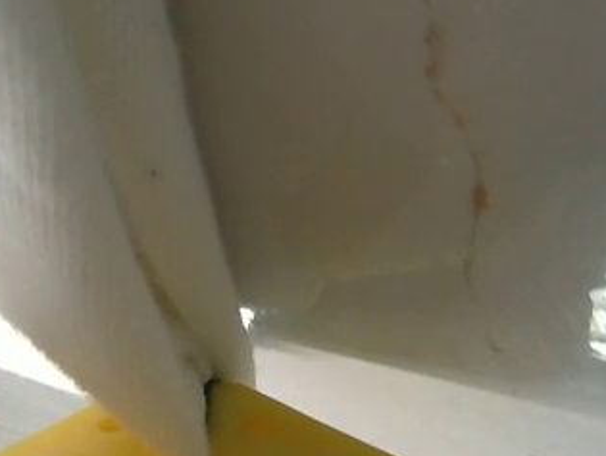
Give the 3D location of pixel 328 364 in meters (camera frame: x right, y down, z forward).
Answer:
(0.003, 0.017, 0.101)

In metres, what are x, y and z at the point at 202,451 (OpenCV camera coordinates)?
(-0.010, 0.021, 0.074)

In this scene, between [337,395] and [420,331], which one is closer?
[420,331]

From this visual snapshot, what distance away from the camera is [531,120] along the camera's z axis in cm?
5.6

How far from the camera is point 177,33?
0.204 feet

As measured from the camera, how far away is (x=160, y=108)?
0.216 feet

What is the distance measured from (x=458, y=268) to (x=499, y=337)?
11 mm

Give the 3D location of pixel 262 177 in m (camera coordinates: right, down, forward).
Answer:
(-0.004, -0.005, 0.074)

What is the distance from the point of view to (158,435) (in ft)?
0.258

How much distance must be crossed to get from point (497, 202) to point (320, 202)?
17 mm

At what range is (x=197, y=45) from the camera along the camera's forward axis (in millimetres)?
62

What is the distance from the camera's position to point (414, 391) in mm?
97

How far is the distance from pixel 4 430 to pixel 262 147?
0.178 metres

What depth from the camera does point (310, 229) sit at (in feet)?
0.256

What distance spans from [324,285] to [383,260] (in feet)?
0.034

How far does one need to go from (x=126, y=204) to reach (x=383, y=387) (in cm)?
4.6

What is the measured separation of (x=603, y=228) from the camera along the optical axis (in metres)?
0.063

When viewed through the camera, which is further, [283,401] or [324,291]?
[283,401]

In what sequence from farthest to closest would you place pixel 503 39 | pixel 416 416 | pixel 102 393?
1. pixel 416 416
2. pixel 102 393
3. pixel 503 39

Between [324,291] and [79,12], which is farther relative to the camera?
[324,291]

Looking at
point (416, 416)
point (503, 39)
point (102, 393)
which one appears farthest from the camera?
point (416, 416)

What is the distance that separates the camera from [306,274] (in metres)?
0.085
